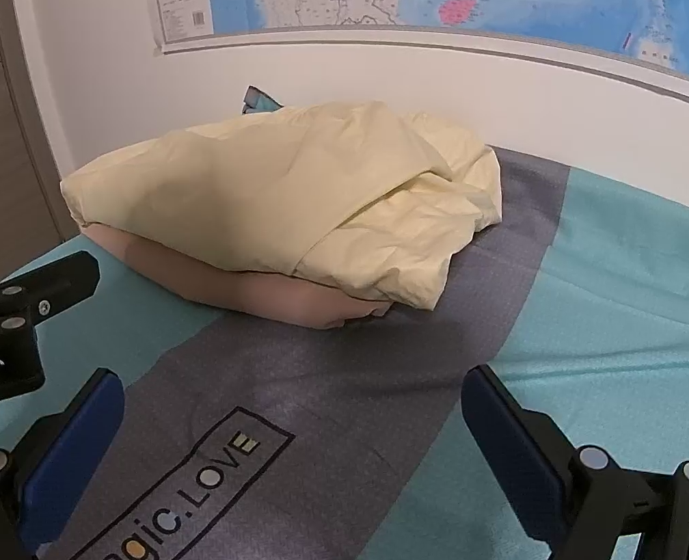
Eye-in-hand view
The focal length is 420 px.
Prompt: Looking at this photo, what's the depth of the spot at <581, 364>? Give it in cm. Number only.
Response: 22.8

Prompt: depth from camera for the spot at <529, 63>
Give it in cm. Number only.
Response: 29.6

Prompt: How much further from the camera does the spot at <24, 104> appear to be than the spot at <137, 271>? Give it in cm. Number only.
Response: 59.7

Prompt: Let me know how far beyond the spot at <579, 404> the spot at <627, 248> sits along the viewing direction. Give it in cm. Number only.
Response: 9.4

Prompt: Estimate how far the spot at <275, 241> lies from the spot at <581, 364> in the physical scene. Give it in cm. Number only.
Response: 20.0

Prompt: the depth at the spot at <275, 241>? Give it in cm. Number only.
Response: 23.1

